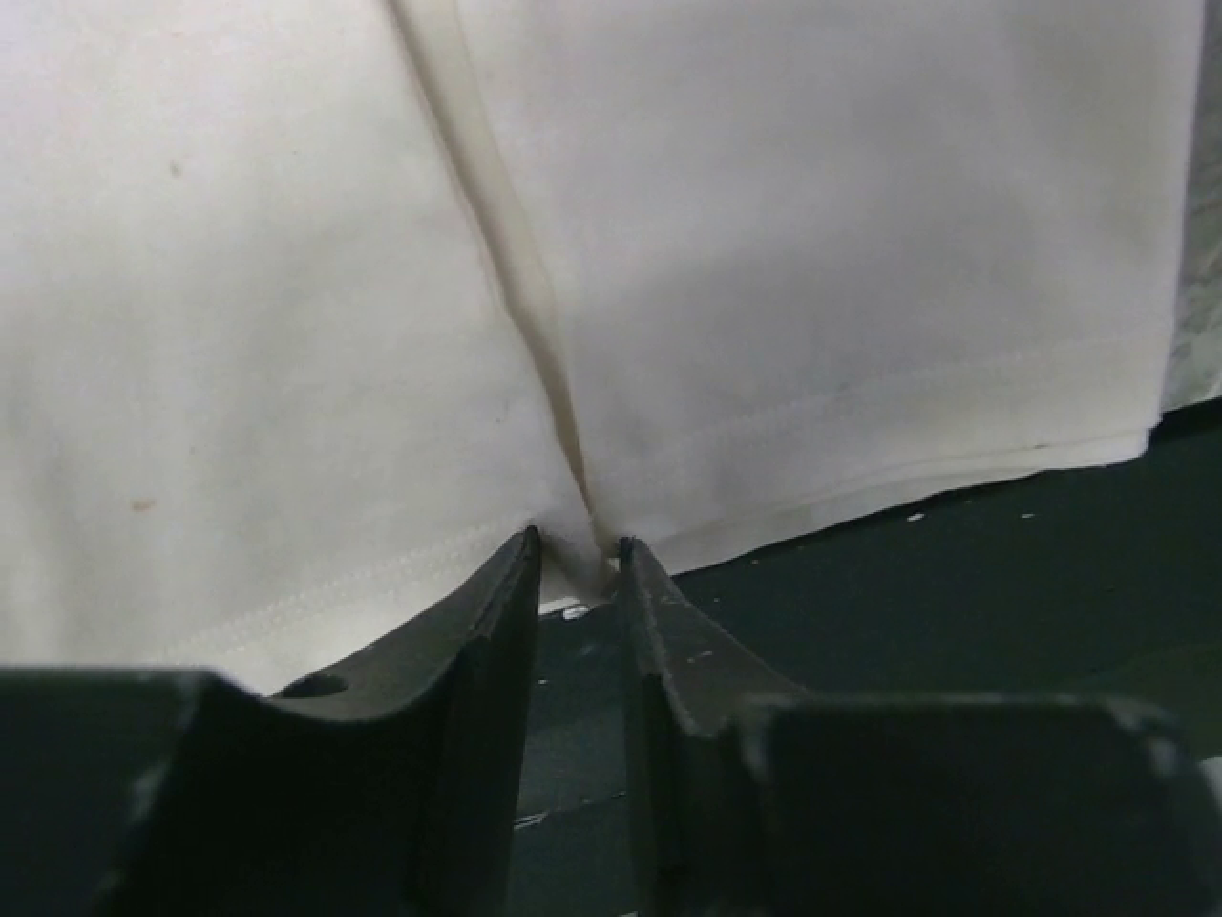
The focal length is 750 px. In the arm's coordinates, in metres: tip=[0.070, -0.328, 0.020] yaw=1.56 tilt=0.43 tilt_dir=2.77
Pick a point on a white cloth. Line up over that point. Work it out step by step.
White cloth: pixel (371, 277)
Where the gripper would land: (576, 543)
Offset right in the picture: about -0.034 m
Offset up in the picture: about 0.054 m
Picture right, in the arm's axes = (cos(yaw), sin(yaw)) = (cos(1.56), sin(1.56)) = (0.011, 1.000)
Picture up, in the arm's axes = (-sin(yaw), cos(yaw)) = (-1.000, 0.011)
Move = offset right * picture right + offset up * picture up = -0.034 * (0.011, 1.000) + 0.054 * (-1.000, 0.011) = (-0.054, -0.033) m
Target = tip + move = (0.070, -0.328) + (-0.054, -0.033) = (0.016, -0.361) m
Distance to move = sqrt((-0.054)^2 + (-0.033)^2) = 0.063 m
Already lined up (within 0.02 m)? 0.063 >= 0.02, so no
